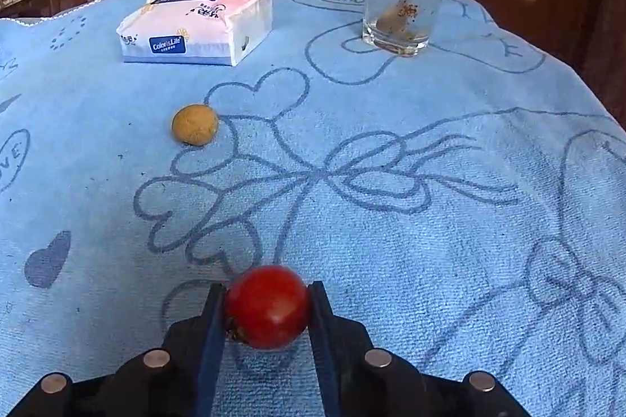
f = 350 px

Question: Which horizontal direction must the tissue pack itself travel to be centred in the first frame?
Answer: right

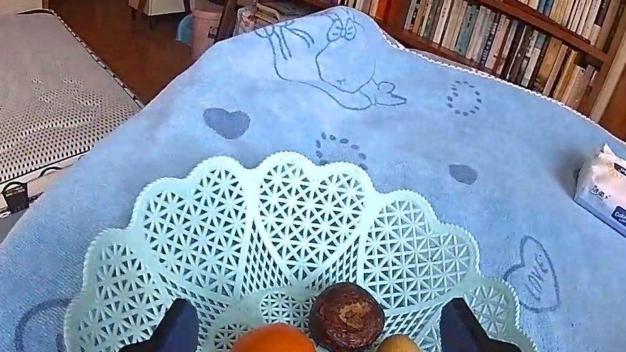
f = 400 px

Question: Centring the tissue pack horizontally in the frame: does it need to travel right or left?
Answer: left

